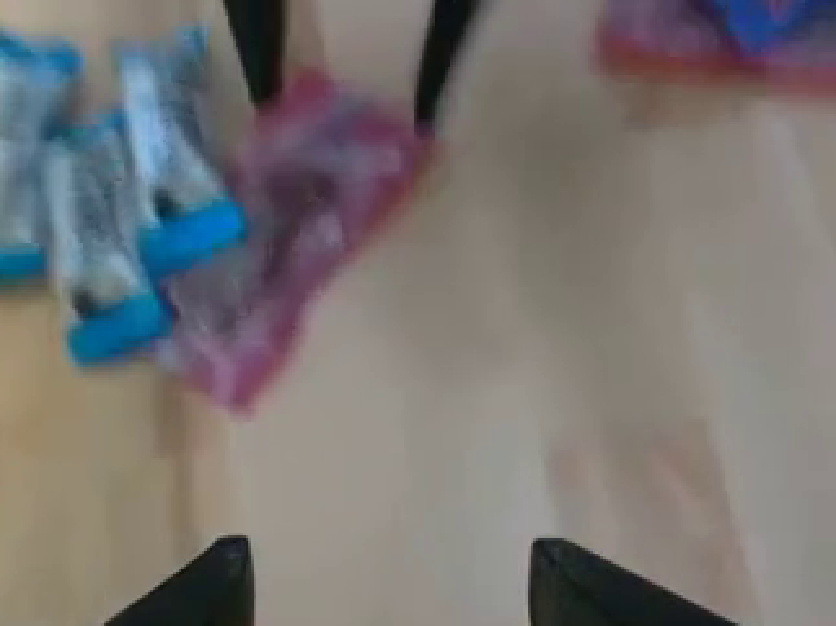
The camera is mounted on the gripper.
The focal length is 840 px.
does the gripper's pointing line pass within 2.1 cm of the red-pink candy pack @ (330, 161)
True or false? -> false
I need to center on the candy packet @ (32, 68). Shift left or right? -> My answer: left.
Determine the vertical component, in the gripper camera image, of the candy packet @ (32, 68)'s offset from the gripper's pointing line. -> Looks like 7.4 cm up.
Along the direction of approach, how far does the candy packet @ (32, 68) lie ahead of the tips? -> Still 21.6 cm.
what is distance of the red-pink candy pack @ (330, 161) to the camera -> I'd estimate 26.5 cm.
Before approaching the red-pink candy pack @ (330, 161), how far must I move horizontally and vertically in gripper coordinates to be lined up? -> Go 0.7 cm left and 4.4 cm up.
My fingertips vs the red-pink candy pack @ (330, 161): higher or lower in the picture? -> The fingertips are lower in the picture.
